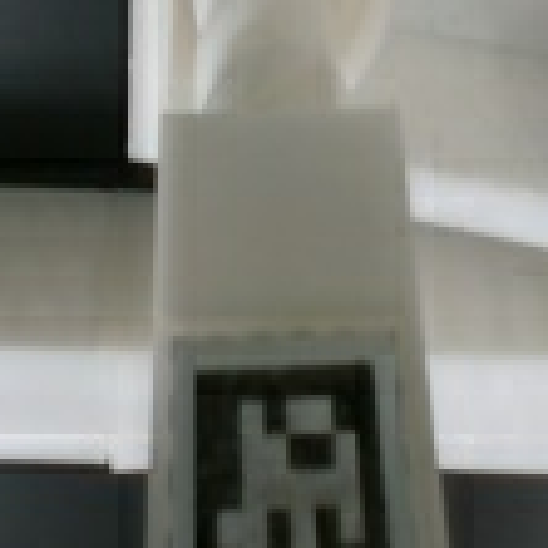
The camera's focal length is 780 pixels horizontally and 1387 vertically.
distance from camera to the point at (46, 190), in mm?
176 millimetres
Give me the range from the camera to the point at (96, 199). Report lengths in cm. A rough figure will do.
18 centimetres
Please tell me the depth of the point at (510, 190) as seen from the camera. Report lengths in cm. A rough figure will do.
14 centimetres
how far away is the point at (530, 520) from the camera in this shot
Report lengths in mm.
223 millimetres
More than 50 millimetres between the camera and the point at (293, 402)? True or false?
True
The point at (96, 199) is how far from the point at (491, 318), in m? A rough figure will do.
0.09 metres
